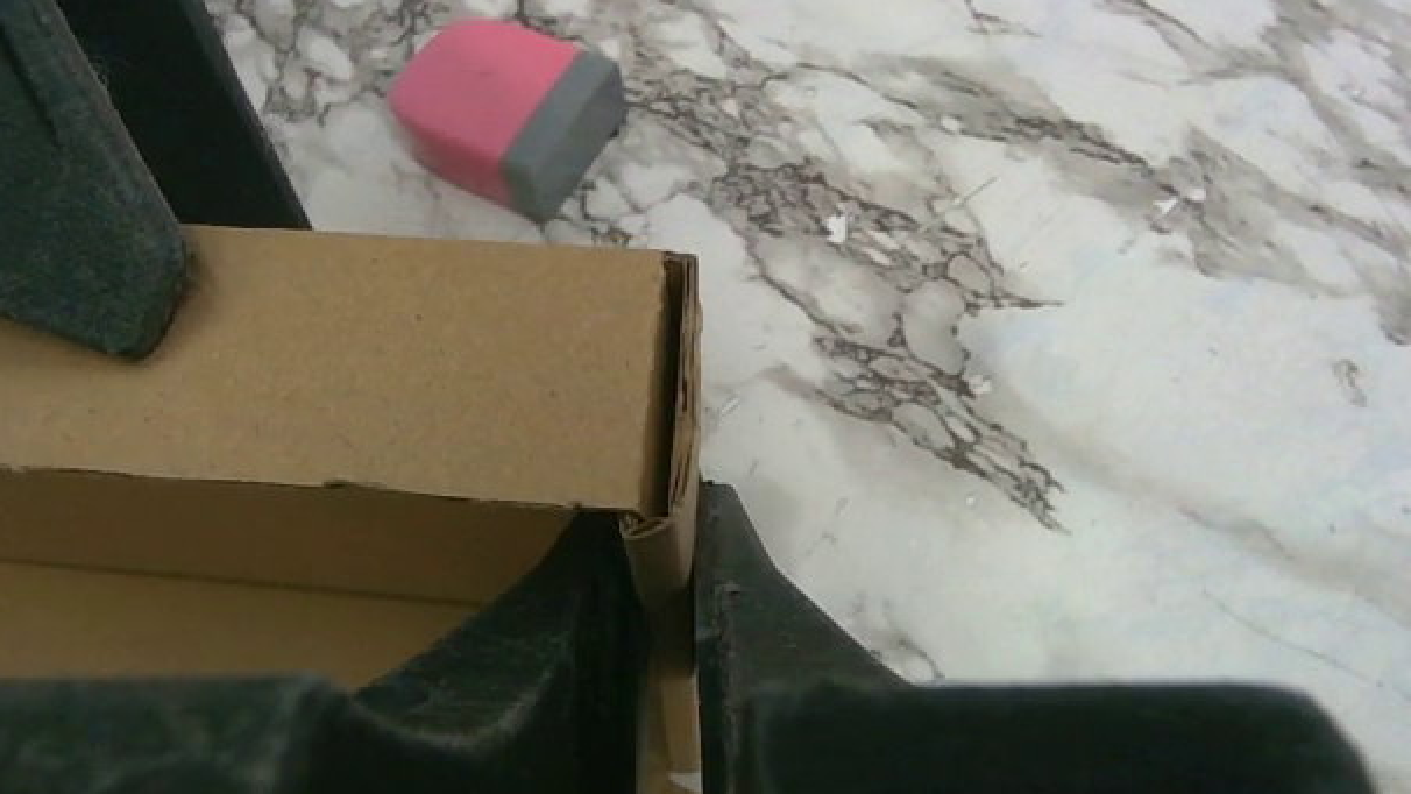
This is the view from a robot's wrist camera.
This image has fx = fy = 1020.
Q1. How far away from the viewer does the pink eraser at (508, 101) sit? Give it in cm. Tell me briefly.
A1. Along the camera's viewing axis, the pink eraser at (508, 101) is 25.5 cm out.

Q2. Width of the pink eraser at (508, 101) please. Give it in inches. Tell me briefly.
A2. In reality, the pink eraser at (508, 101) is 2.2 in wide.

